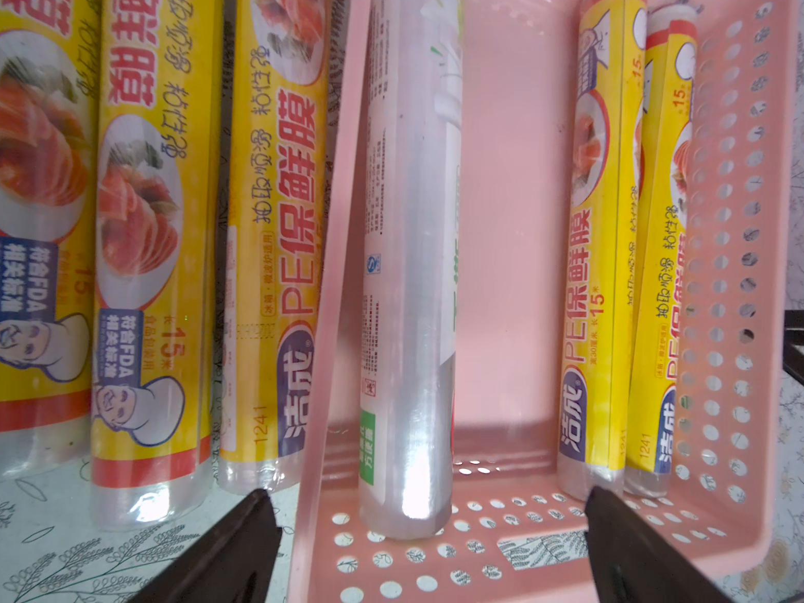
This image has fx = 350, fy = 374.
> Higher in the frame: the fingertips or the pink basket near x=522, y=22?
the pink basket near x=522, y=22
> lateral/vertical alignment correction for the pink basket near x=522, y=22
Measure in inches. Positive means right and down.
2.2, -5.6
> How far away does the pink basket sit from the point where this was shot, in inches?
9.0
